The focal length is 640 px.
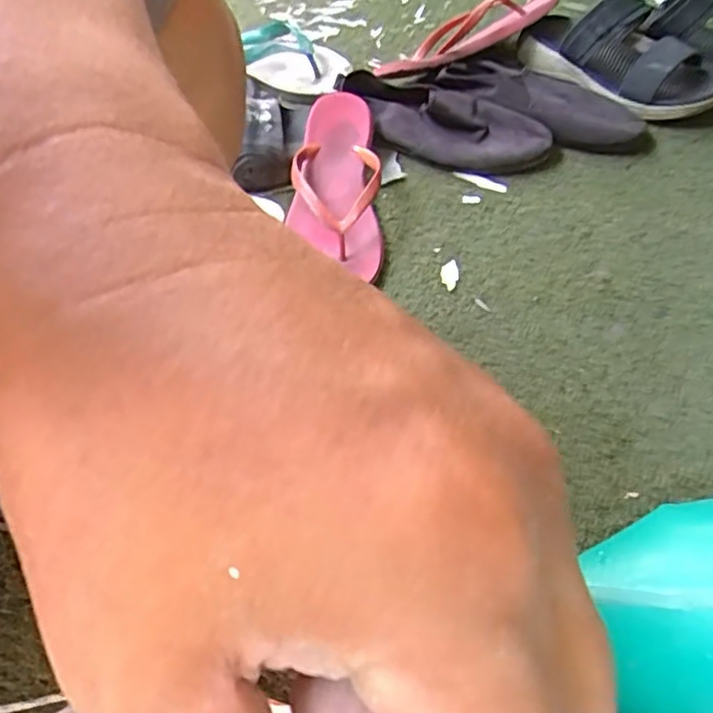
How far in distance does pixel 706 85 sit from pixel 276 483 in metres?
0.838

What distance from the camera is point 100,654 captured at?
84 millimetres

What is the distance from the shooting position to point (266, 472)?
7.4 cm

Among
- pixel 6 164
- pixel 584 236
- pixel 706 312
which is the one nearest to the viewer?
pixel 6 164

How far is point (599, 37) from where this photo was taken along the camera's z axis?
0.734m

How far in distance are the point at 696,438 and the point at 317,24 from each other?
2.655ft

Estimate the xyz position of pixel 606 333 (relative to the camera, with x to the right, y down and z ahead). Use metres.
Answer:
(0.221, -0.020, 0.567)

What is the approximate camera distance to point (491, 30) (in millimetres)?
819

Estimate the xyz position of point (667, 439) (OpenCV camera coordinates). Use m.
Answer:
(0.244, 0.066, 0.502)

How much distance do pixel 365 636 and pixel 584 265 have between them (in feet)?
1.964

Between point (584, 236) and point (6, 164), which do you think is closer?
point (6, 164)

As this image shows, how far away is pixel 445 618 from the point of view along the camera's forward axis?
6.9 cm

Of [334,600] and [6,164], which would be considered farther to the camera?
[6,164]

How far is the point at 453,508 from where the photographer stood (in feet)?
0.232

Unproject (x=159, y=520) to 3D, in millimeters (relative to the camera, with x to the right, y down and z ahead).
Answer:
(-24, 20, 77)

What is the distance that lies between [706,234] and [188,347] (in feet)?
2.177

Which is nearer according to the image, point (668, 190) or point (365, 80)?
point (668, 190)

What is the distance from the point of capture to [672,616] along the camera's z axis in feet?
1.178

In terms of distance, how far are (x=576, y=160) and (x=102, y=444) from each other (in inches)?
27.98

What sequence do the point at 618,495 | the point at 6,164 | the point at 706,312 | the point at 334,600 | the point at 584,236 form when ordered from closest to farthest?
the point at 334,600
the point at 6,164
the point at 618,495
the point at 706,312
the point at 584,236

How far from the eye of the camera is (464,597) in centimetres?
6.9

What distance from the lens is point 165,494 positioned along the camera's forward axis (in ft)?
0.252

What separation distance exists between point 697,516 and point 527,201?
363 millimetres
